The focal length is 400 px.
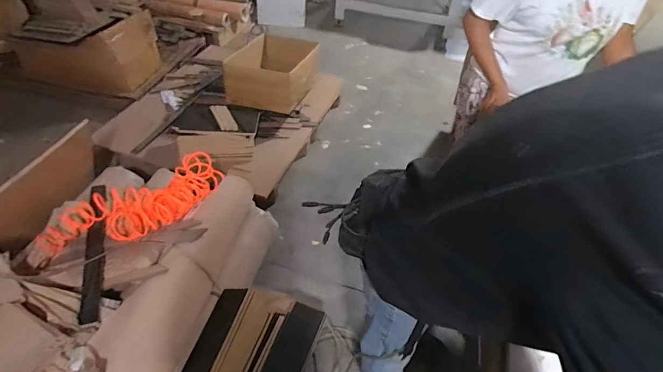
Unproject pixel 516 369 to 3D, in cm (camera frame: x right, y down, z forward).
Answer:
(30.6, 30.5, 66.0)

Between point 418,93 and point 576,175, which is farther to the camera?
point 418,93

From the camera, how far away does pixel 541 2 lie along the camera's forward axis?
44.36 inches

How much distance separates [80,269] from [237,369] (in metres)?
0.594

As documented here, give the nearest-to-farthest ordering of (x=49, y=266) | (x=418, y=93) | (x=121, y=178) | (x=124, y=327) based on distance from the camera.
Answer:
(x=124, y=327) → (x=49, y=266) → (x=121, y=178) → (x=418, y=93)

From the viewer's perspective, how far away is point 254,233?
59.17 inches

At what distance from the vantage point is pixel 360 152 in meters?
2.349

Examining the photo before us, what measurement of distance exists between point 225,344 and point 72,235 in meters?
0.636

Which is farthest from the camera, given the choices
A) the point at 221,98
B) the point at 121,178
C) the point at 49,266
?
the point at 221,98

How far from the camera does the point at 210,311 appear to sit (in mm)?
1225

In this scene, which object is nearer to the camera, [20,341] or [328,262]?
[20,341]

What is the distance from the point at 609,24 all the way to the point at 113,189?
171.0 centimetres

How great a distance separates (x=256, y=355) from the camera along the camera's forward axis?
1.232 m

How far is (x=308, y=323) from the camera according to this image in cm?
128.9

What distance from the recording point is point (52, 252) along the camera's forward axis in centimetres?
127.1

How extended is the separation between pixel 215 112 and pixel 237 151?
0.654ft

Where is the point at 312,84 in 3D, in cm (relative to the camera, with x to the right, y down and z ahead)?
(-10.7, -57.2, 223.2)

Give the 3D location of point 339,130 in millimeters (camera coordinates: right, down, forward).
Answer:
(46, -327, 2332)

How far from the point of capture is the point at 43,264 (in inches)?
49.36

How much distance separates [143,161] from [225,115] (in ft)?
1.483

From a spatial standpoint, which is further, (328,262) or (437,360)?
(328,262)

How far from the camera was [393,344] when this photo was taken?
939 millimetres

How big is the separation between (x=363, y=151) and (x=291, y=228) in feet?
2.580
